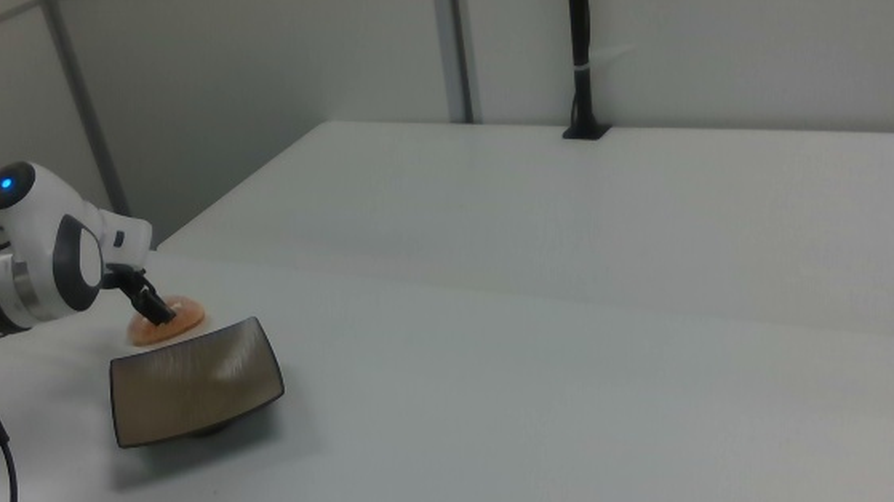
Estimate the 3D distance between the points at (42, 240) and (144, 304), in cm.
22.8
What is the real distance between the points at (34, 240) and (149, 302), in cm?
23.6
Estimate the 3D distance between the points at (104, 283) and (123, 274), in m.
0.03
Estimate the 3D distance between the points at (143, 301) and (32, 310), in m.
0.21
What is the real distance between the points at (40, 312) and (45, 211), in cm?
11.6
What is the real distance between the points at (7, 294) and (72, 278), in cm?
7.6
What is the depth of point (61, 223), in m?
1.12
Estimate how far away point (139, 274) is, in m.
1.33
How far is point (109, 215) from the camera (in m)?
1.23
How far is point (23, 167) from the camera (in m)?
1.12
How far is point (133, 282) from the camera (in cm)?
131.0
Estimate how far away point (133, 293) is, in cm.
131.2
